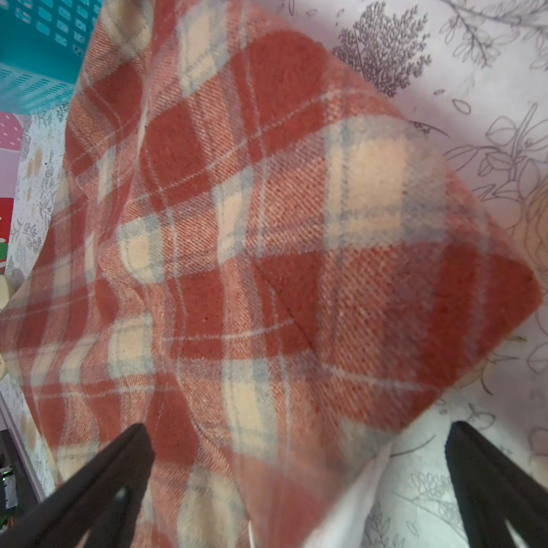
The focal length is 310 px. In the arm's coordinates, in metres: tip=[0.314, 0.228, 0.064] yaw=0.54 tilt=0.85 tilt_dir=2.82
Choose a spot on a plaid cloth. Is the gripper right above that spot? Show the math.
Plaid cloth: pixel (275, 278)
Spot straight below the gripper: (317, 430)
Gap right in the picture: about -0.024 m
Gap up in the picture: about 0.051 m
Picture right, in the arm's axes = (cos(yaw), sin(yaw)) = (cos(0.54), sin(0.54)) = (0.858, 0.514)
Picture up, in the arm's axes = (-sin(yaw), cos(yaw)) = (-0.514, 0.858)
Move = gap right * picture right + gap up * picture up = -0.024 * (0.858, 0.514) + 0.051 * (-0.514, 0.858) = (-0.047, 0.031) m
Goal = tip + move = (0.314, 0.228) + (-0.047, 0.031) = (0.267, 0.259) m
Length of the move = sqrt((-0.047)^2 + 0.031^2) = 0.056 m
Lined up (within 0.02 m)? 0.056 >= 0.02, so no
